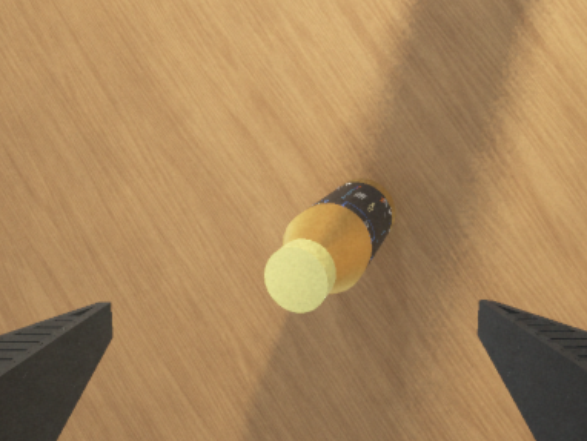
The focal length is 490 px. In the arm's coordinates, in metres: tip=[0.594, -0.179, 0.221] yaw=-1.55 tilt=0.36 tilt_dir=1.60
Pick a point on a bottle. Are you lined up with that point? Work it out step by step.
Bottle: pixel (329, 245)
Spot straight below the gripper: (400, 188)
Offset right in the image: about -0.015 m
Offset up in the image: about -0.007 m
Image right, in the arm's axes = (cos(yaw), sin(yaw)) = (cos(-1.55), sin(-1.55)) = (0.021, -1.000)
Image up, in the arm's axes = (-sin(yaw), cos(yaw)) = (1.000, 0.021)
Move = offset right * image right + offset up * image up = -0.015 * (0.021, -1.000) + (-0.007) * (1.000, 0.021) = (-0.007, 0.015) m
Target = tip + move = (0.594, -0.179) + (-0.007, 0.015) = (0.587, -0.164) m
Length of the move = sqrt((-0.007)^2 + 0.015^2) = 0.017 m
Lined up (within 0.02 m)? 0.017 < 0.02, so yes
